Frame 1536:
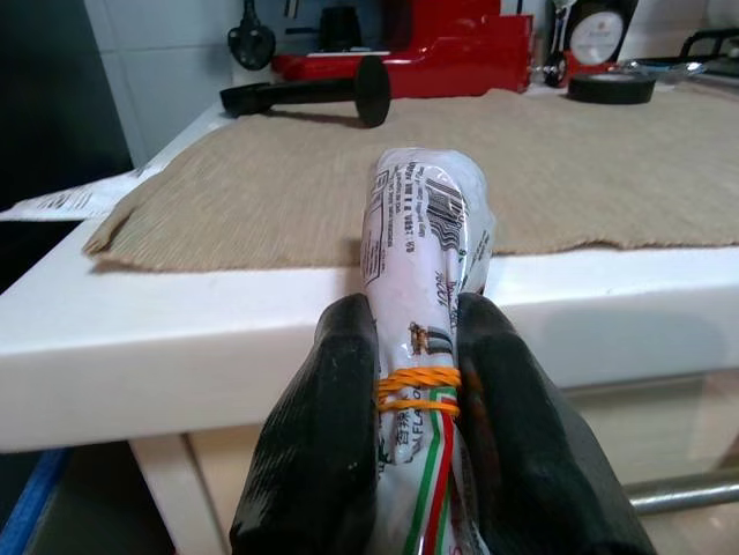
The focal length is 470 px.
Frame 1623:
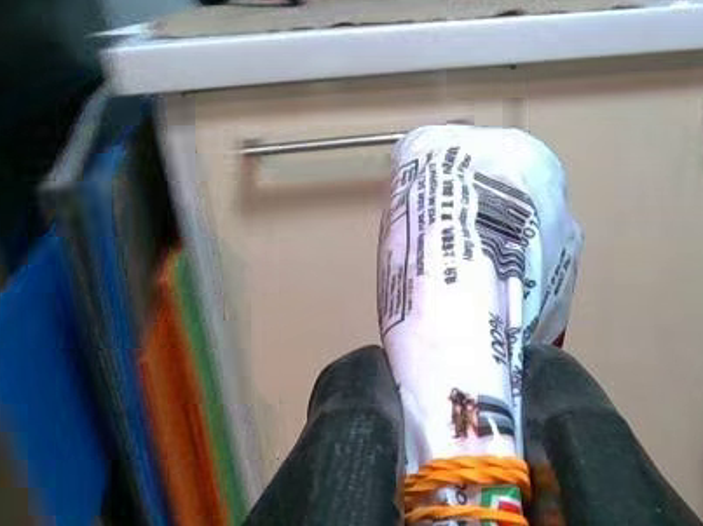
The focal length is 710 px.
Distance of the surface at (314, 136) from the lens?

~62.6 cm

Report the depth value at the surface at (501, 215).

~9.6 cm

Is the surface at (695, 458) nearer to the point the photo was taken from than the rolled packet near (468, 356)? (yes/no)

no

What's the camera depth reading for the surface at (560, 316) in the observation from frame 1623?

~10.4 cm

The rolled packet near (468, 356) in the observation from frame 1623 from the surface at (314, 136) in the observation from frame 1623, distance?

~56.0 cm

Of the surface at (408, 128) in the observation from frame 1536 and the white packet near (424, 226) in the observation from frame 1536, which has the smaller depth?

the white packet near (424, 226) in the observation from frame 1536

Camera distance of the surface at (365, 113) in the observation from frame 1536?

~32.5 cm

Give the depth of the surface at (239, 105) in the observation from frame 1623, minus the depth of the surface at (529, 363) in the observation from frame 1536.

53.9 cm

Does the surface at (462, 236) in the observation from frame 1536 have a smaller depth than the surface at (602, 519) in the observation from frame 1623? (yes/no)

no

